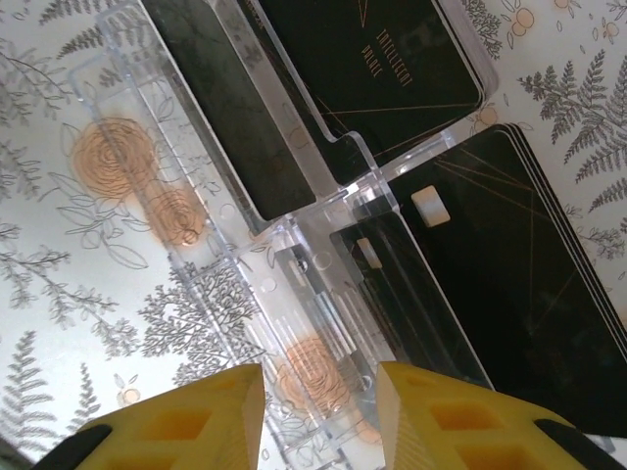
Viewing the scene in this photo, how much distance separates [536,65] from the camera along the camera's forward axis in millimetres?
209

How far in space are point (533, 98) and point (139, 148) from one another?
0.691ft

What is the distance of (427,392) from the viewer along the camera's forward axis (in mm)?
74

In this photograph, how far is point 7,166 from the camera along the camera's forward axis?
0.593ft

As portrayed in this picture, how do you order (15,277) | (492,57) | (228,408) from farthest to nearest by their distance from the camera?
(492,57) > (15,277) > (228,408)

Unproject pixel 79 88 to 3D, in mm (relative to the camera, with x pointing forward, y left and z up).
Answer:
(184, 115, 71)

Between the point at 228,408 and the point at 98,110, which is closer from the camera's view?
the point at 228,408

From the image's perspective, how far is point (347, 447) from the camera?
19.6 centimetres

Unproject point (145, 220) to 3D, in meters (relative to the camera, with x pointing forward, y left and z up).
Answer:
(0.187, 0.084, 0.007)

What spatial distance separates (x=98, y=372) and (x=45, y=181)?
0.10m

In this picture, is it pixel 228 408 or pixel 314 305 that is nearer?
pixel 228 408

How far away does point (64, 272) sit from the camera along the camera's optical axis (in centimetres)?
18.3

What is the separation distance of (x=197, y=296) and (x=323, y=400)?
0.273ft

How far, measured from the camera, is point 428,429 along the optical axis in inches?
2.43

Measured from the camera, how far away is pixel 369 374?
0.20m

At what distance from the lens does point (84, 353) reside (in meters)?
0.18

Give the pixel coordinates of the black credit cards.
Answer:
(371,68)

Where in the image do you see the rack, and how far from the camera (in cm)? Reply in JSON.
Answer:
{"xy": [224, 235], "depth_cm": 19.1}
